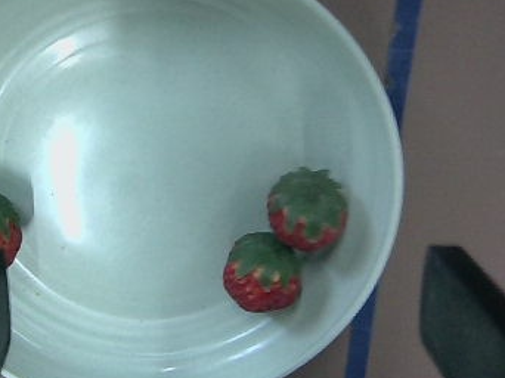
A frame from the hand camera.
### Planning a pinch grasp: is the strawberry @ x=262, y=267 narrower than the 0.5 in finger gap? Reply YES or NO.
NO.

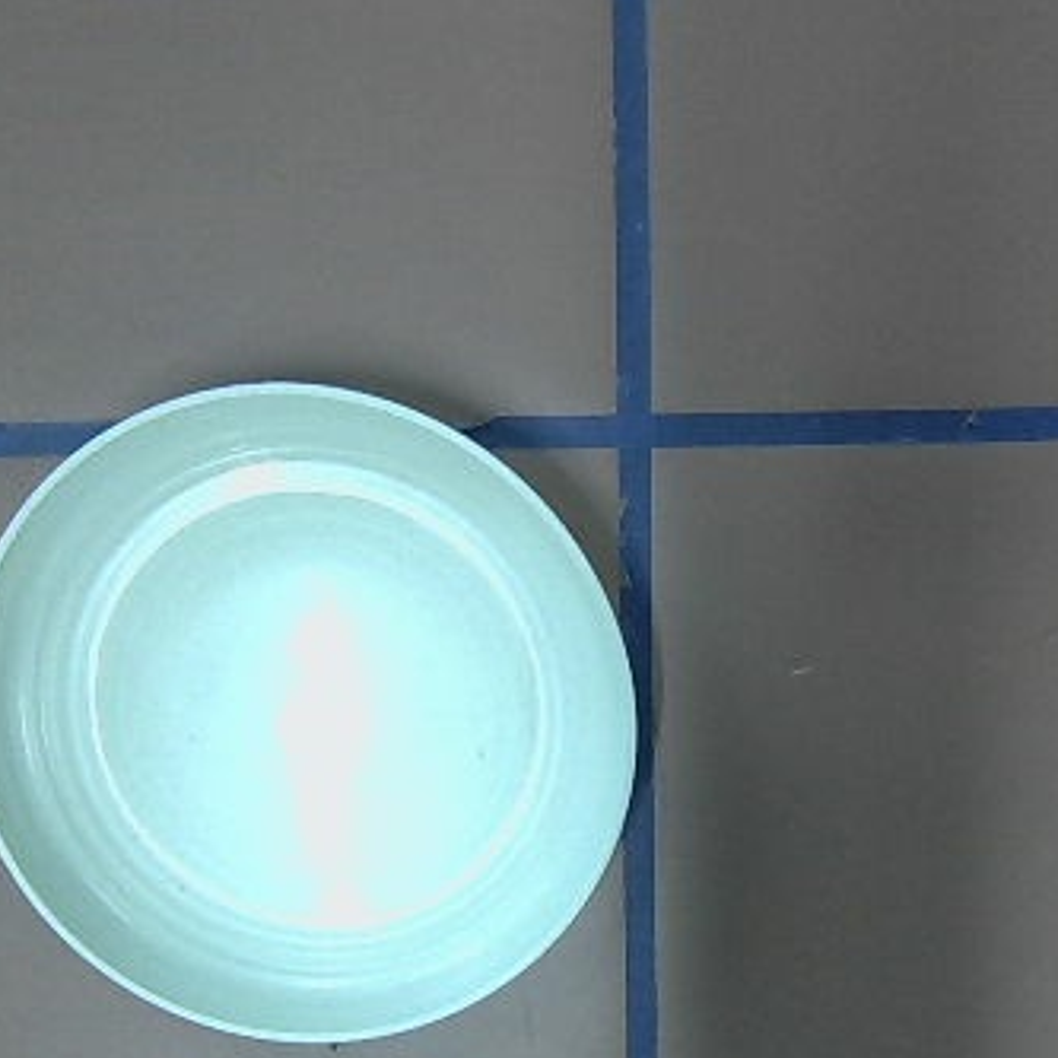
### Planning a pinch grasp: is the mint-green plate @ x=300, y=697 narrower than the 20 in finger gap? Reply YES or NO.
YES.

